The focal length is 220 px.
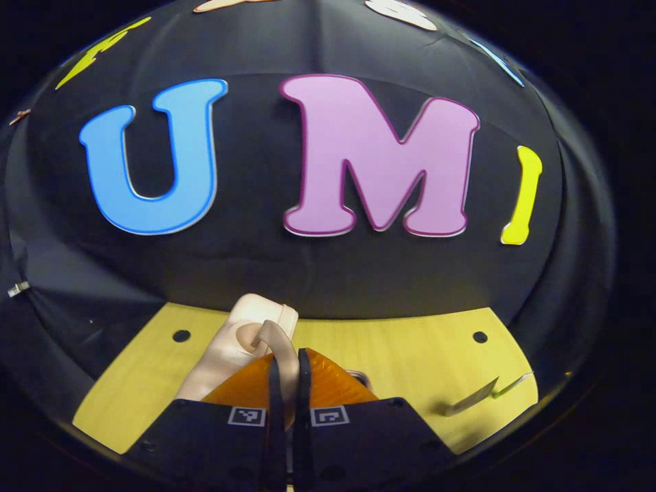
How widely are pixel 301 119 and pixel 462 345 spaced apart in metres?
0.69

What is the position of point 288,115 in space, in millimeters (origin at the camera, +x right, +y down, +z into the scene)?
(-46, -208, 251)

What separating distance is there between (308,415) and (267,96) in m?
0.36

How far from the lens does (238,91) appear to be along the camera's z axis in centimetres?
21.5

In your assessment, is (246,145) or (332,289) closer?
(246,145)

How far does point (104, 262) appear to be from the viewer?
0.35 metres

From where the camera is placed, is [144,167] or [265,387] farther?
[144,167]

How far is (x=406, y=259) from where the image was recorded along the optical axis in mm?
425

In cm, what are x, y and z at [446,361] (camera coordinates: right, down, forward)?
(31.8, 32.1, 42.2)

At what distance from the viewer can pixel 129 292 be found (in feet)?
1.43

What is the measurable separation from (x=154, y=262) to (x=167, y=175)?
9.93 inches

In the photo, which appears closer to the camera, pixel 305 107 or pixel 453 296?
pixel 305 107

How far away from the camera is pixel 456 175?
13.00 inches

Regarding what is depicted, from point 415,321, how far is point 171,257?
0.66 metres

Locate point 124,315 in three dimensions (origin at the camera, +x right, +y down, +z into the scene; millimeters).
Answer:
(-631, 255, 433)

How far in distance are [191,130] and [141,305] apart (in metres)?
0.61

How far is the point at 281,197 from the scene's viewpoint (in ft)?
1.04

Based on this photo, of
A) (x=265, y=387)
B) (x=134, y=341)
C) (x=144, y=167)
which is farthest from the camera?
(x=134, y=341)

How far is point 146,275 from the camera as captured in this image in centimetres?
40.9

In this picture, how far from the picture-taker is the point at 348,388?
87mm

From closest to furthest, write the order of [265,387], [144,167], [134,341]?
[265,387]
[144,167]
[134,341]

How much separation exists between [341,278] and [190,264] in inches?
12.53

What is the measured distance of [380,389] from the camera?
0.36m
